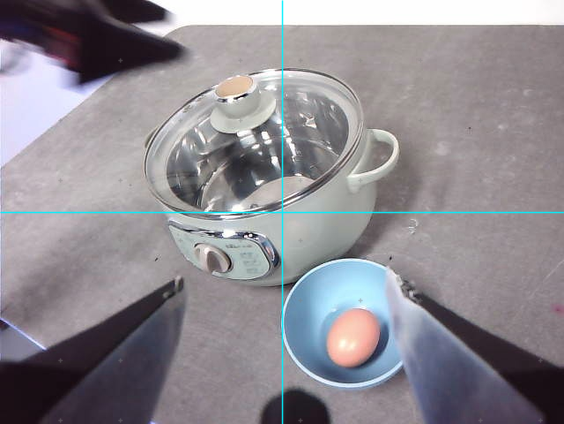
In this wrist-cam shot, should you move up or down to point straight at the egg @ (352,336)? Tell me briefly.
The answer is down.
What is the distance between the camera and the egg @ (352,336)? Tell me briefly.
The camera is 13.9 inches from the egg @ (352,336).
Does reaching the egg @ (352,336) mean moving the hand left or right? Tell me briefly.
I'm going with right.
